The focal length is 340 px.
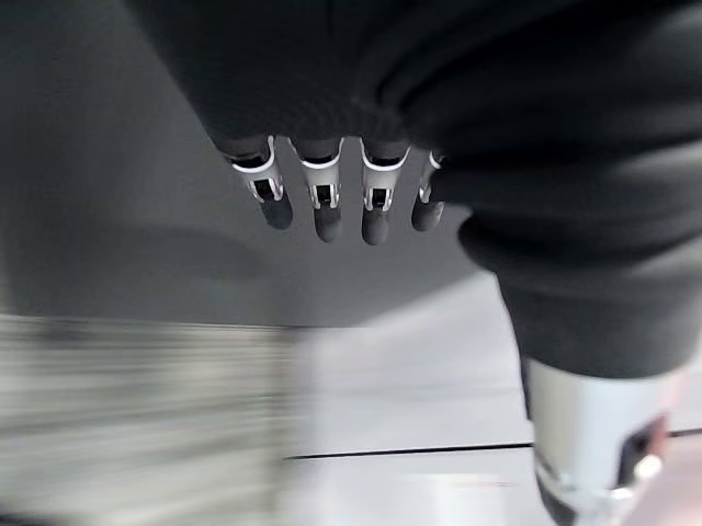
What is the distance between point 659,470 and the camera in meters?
0.26

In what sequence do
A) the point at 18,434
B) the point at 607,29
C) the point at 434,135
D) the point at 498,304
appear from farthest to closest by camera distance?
the point at 18,434 → the point at 498,304 → the point at 434,135 → the point at 607,29

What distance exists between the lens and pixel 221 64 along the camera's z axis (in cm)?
5.4

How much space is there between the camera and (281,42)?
0.05 meters

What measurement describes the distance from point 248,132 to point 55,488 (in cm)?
68.7

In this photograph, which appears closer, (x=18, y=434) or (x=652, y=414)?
(x=652, y=414)

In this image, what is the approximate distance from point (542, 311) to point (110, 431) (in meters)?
0.72

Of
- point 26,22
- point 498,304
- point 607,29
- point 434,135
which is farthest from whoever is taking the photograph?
point 498,304

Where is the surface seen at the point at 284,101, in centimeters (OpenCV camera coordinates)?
(-1.3, -3.2, 6.1)

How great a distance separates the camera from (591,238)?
4.7 centimetres

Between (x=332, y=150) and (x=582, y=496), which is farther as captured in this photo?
(x=332, y=150)

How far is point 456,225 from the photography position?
0.966 feet

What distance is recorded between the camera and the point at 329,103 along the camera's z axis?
0.06 meters

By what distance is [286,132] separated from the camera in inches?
2.79

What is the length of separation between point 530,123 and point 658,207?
19 millimetres

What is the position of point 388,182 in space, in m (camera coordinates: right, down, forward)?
(0.013, -0.043, 0.146)

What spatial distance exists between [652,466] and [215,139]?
0.12m

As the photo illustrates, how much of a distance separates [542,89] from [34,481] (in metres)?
0.72

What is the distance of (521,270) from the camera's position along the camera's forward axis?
56 millimetres

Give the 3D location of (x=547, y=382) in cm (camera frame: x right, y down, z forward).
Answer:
(3.4, 1.8, 6.2)

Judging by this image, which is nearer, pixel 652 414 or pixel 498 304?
pixel 652 414

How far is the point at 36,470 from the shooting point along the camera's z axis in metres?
0.49
